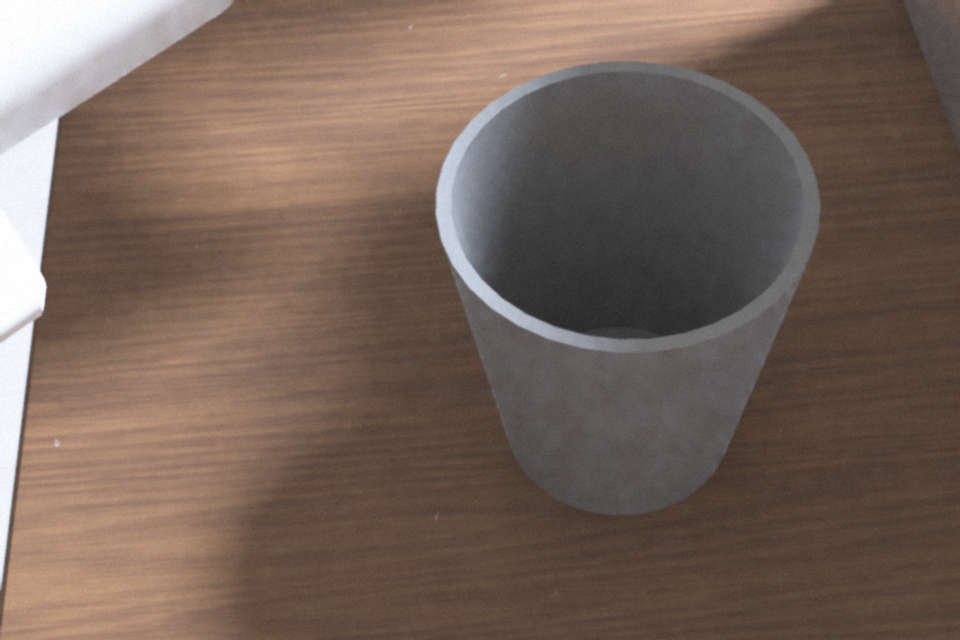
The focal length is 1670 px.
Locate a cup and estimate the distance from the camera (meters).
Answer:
[625, 255], 0.389 meters

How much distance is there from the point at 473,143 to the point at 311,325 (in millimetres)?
91

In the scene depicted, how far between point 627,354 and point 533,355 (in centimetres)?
2.1

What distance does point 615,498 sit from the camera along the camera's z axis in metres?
0.370

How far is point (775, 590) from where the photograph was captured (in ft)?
1.201

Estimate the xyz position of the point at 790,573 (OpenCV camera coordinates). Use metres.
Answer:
(0.068, 0.056, 0.368)

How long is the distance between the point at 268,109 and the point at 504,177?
0.123m

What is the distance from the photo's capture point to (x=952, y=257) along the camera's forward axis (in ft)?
1.374

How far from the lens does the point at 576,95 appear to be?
35.5 centimetres

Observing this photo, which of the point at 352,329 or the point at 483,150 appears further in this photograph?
the point at 352,329

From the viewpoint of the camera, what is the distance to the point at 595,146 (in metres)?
0.365

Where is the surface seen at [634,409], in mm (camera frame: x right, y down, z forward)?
(31, 18, 330)

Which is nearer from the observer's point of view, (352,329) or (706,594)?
(706,594)

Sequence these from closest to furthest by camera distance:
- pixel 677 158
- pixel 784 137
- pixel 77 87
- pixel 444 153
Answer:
pixel 77 87 → pixel 784 137 → pixel 677 158 → pixel 444 153

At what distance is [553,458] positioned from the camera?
14.24 inches

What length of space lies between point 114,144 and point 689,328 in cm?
16.8

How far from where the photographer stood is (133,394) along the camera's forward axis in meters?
0.405

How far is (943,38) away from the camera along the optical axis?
1.401ft
